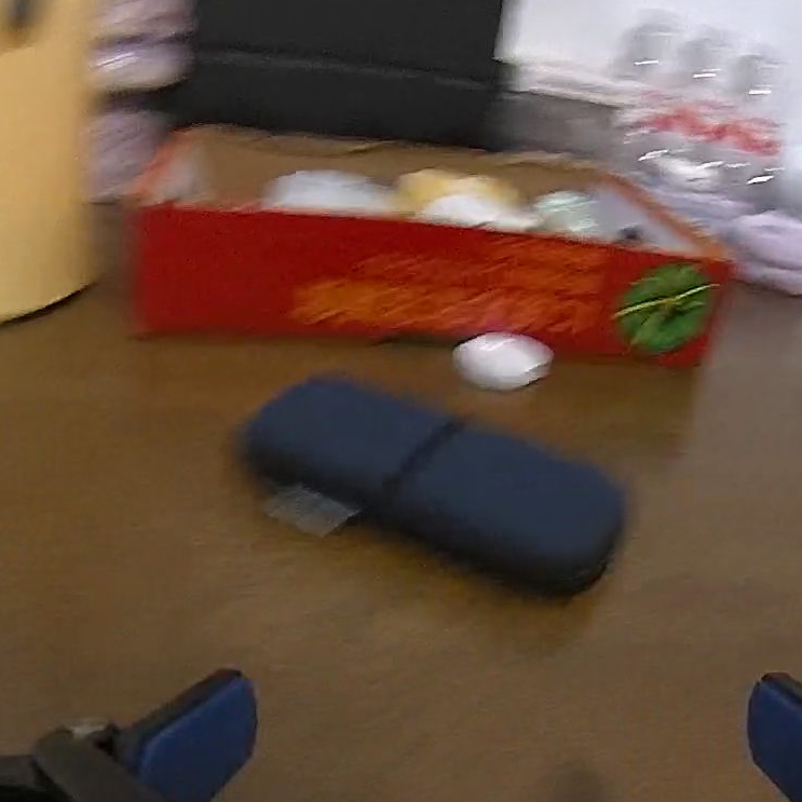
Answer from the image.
Given that the dark blue case at <535, 518> won't move, must the orange-rimmed cardboard box at <218, 259> go left or right to reach it?
Answer:
right
Does the orange-rimmed cardboard box at <218, 259> need to move down or up in the image so that it reaches the dark blue case at <535, 518>?
Answer:
down
